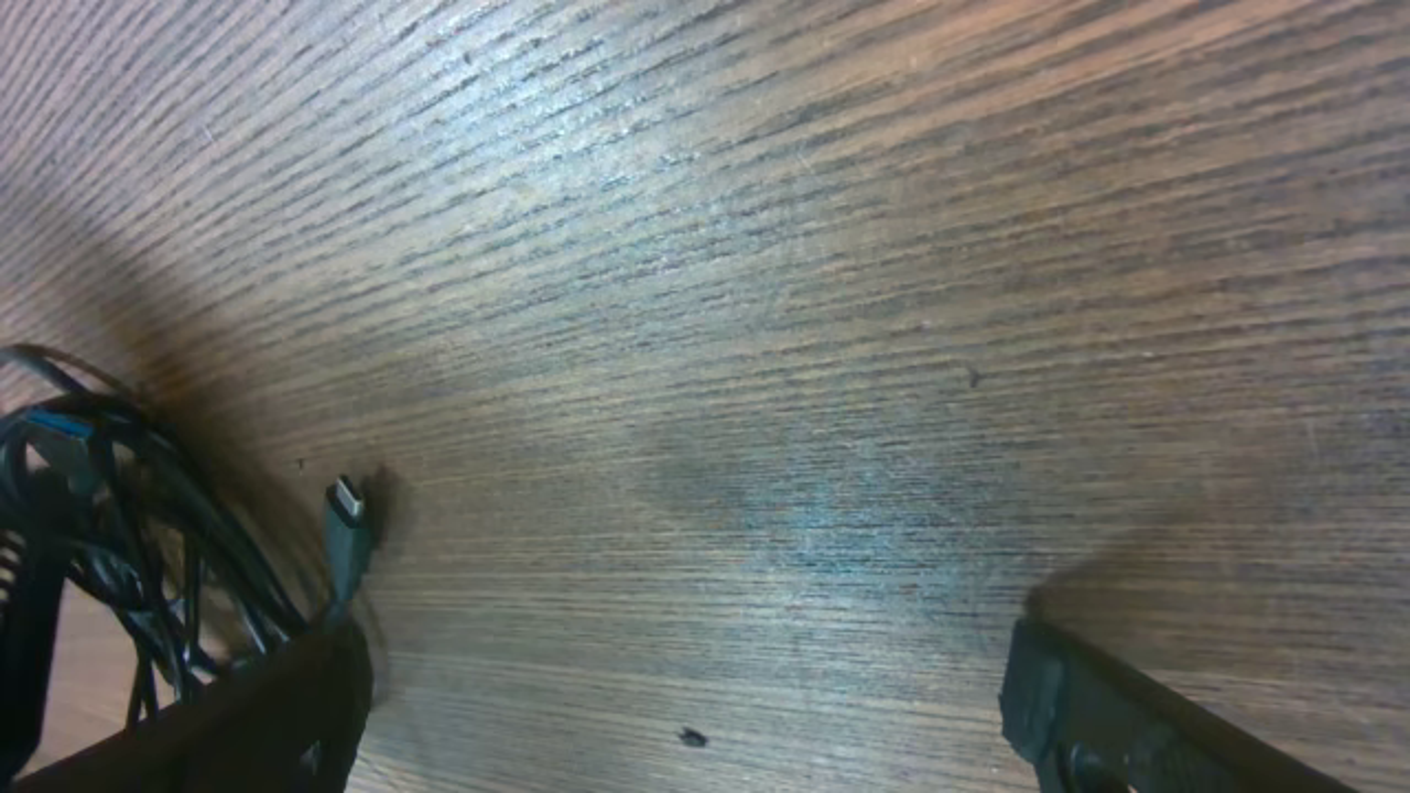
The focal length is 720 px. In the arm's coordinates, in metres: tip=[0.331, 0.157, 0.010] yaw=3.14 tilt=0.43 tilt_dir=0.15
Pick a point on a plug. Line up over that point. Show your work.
Plug: at (349, 518)
Where the gripper would land: (757, 554)
Gap right in the image ≈ -0.096 m
Gap up in the image ≈ -0.023 m (as if seen from straight overhead; perspective puts the point's pixel above the landing spot)
Image right, in the arm's axes = (cos(yaw), sin(yaw)) = (cos(3.14), sin(3.14)) = (-1.000, 0.002)
Image up, in the arm's axes = (-sin(yaw), cos(yaw)) = (-0.002, -1.000)
Move = gap right × image right + gap up × image up = -0.096 × (-1.000, 0.002) + (-0.023) × (-0.002, -1.000) = (0.096, 0.023) m
Target = tip + move = (0.331, 0.157) + (0.096, 0.023) = (0.427, 0.180) m
Length of the move = √(0.096² + 0.023²) = 0.099 m
Already lined up (within 0.02 m)? 0.099 ≥ 0.02, so no
